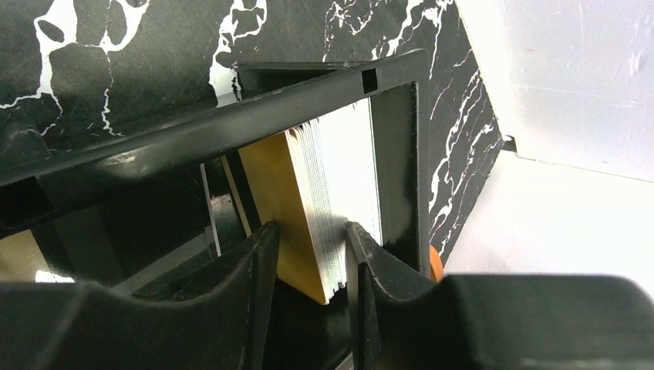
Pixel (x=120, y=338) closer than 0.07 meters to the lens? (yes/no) Yes.
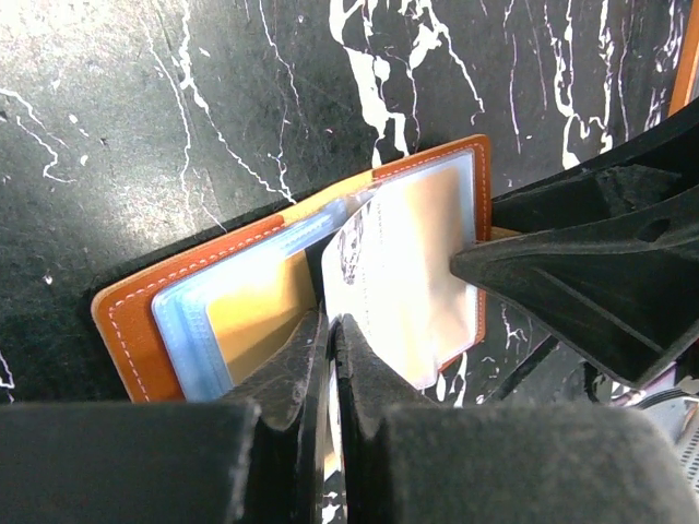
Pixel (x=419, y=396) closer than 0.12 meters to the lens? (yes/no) Yes.
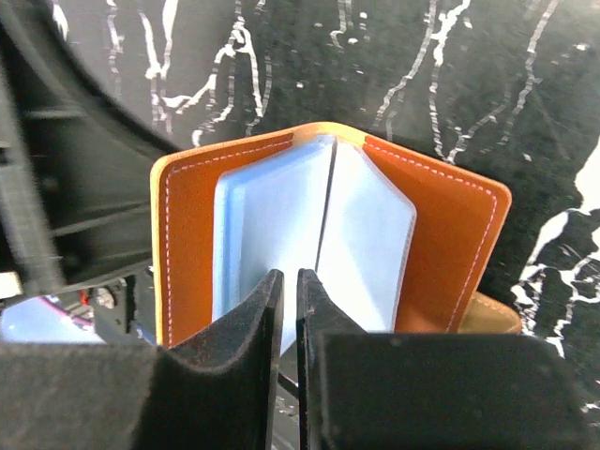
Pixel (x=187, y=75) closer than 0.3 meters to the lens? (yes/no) Yes.
